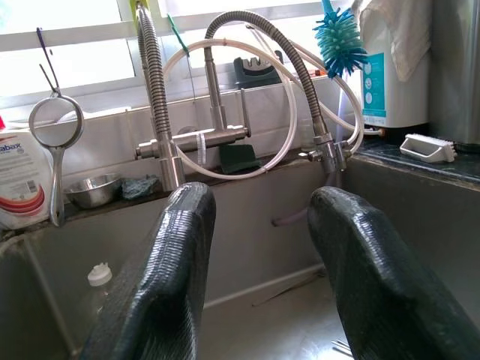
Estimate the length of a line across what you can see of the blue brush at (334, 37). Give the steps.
Real size ≈ 5.4 cm
Edges: (317, 43), (357, 30)
Apparent size = √((357 - 317)² + (43 - 30)²) = 42 px
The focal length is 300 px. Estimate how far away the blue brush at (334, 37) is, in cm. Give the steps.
Depth = focal length × real size / apparent size = 300 × 5.4 / 42 = 38.6 cm
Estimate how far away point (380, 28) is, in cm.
47.1
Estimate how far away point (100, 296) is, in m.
0.41
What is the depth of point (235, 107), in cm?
51.7
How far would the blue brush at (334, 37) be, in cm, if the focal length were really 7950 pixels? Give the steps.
Depth = focal length × real size / apparent size = 7950 × 5.4 / 42 = 1022.1 cm
